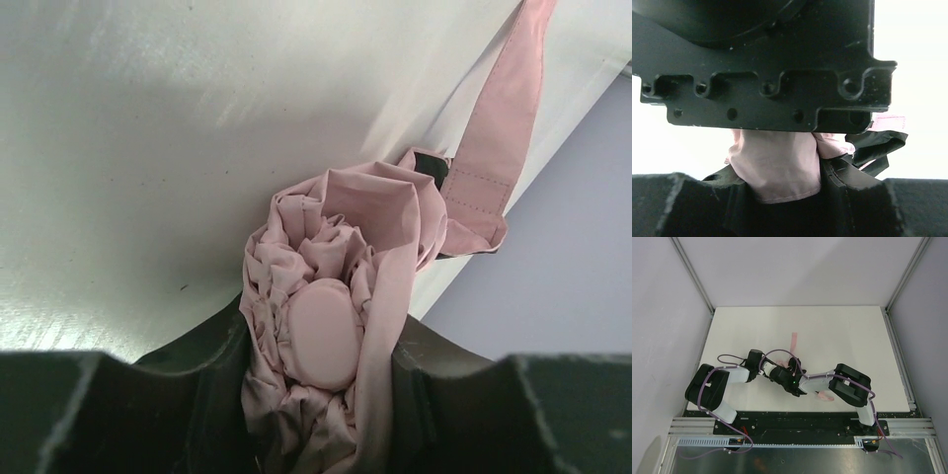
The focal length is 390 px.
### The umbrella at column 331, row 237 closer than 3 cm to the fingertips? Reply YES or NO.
NO.

